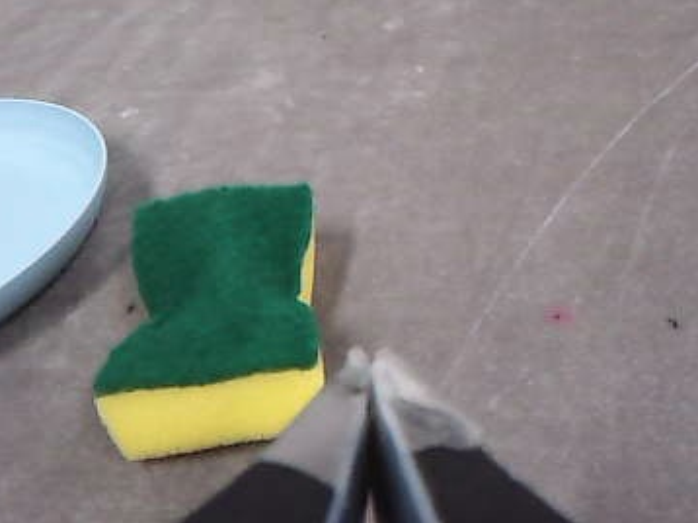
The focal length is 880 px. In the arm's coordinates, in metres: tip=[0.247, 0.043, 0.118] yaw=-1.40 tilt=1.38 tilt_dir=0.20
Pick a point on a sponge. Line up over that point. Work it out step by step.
Sponge: at (215, 315)
Going straight down, the gripper lands: below the image
Error right in the image ≈ -0.056 m
Error up in the image ≈ 0.114 m
Image right, in the arm's axes = (cos(yaw), sin(yaw)) = (cos(-1.40), sin(-1.40)) = (0.170, -0.985)
Image up, in the arm's axes = (-sin(yaw), cos(yaw)) = (0.985, 0.170)
Move = error right * image right + error up * image up = -0.056 * (0.170, -0.985) + 0.114 * (0.985, 0.170) = (0.103, 0.075) m
New position = tip + move = (0.247, 0.043) + (0.103, 0.075) = (0.350, 0.118) m
Length of the move = sqrt(0.103^2 + 0.075^2) = 0.127 m
Lined up before moving (within 0.02 m)? 0.127 >= 0.02, so no
